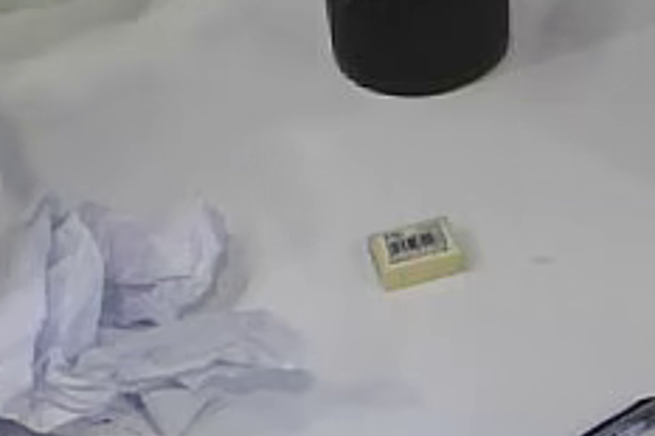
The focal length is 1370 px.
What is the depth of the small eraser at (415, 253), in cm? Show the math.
Real size ≈ 3.4 cm
Opposite edges: (376, 265), (460, 241)
Size in the image = √((460 - 376)² + (265 - 241)²) = 87 px
Depth = focal length × real size / size in the image = 1370 × 3.4 / 87 = 53.5 cm
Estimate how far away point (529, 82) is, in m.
0.596
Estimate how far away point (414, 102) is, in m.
0.598
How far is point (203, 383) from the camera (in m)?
0.489
